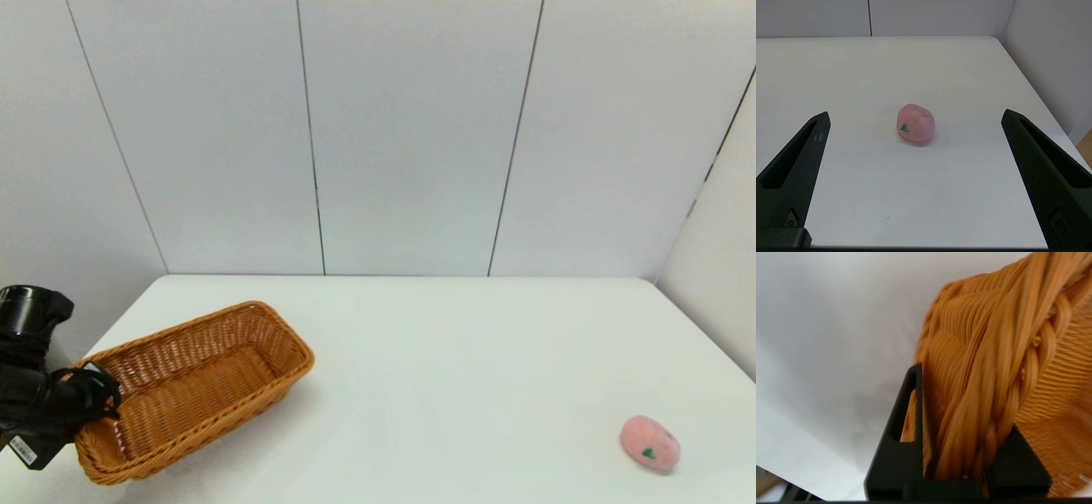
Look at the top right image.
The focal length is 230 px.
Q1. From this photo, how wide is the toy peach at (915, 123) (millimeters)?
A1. about 58 millimeters

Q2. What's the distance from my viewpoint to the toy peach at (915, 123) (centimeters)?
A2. about 31.5 centimeters

